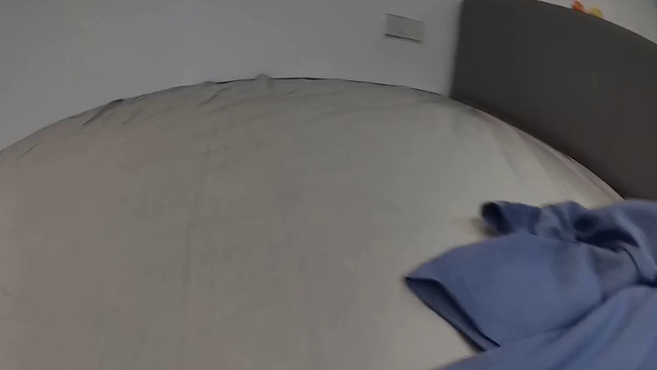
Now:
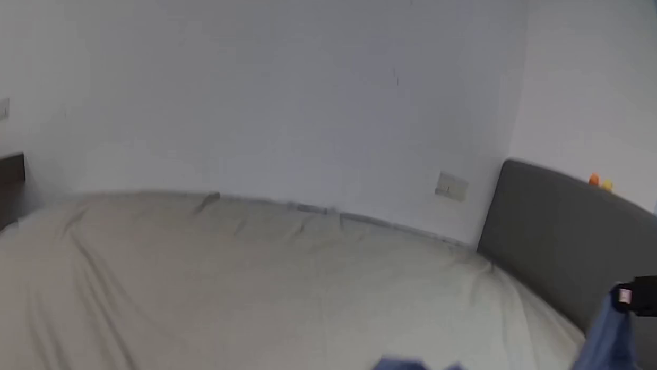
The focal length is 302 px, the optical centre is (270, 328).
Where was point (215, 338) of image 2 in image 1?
[34, 254]
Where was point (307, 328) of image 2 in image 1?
[178, 193]
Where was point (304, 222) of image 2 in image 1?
[220, 93]
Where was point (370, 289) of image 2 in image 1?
[298, 129]
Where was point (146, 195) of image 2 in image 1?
[43, 132]
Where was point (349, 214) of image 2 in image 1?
[283, 78]
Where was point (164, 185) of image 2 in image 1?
[60, 115]
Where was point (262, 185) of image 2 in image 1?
[168, 74]
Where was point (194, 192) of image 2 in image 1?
[94, 108]
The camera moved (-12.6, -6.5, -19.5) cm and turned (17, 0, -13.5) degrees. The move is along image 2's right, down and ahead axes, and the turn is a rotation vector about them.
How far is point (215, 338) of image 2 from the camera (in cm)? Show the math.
Match in image 1: (34, 254)
Lens distortion: too large to triangulate
Depth ≈ 43.4 cm
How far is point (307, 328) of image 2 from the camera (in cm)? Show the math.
Match in image 1: (178, 193)
Lens distortion: too large to triangulate
Depth ≈ 48.9 cm
